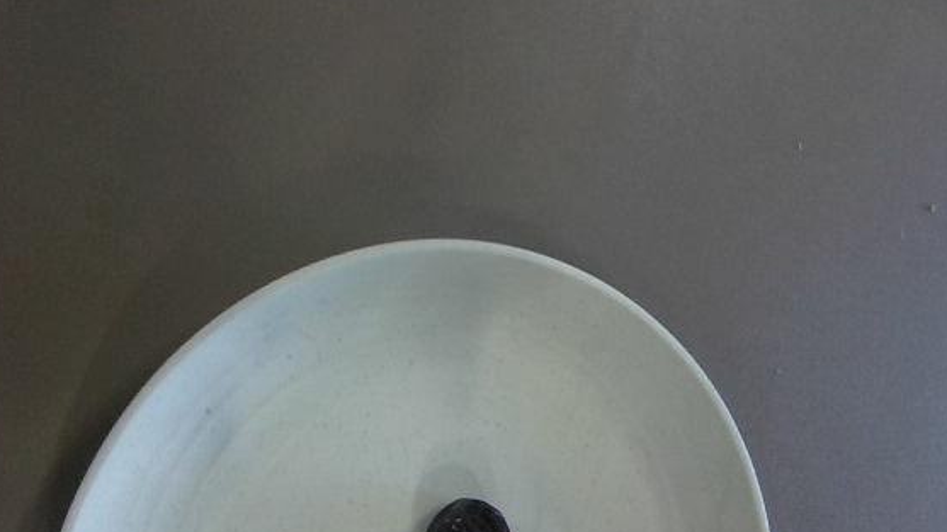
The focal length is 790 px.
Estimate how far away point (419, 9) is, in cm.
24.9
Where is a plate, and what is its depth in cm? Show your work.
Position in the image: (400, 379)
Edges: (101, 452), (745, 452)
Size in the image = 745 - 101 = 644 px
Actual size ~ 17.7 cm
Distance from the camera = focal length * actual size / size in the image = 790 * 17.7 / 644 = 21.7 cm
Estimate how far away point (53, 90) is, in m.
0.22
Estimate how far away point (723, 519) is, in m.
0.24
